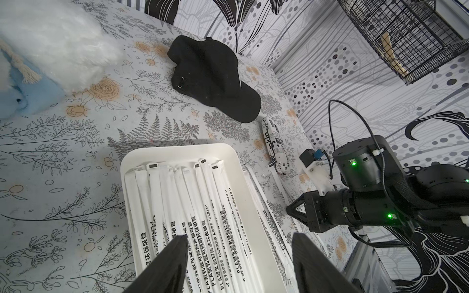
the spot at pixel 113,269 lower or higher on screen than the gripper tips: lower
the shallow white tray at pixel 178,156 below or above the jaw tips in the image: above
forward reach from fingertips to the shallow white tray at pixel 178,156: 17.1 cm
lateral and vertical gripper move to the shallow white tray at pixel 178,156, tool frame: 9.5 cm to the left / 4.4 cm down
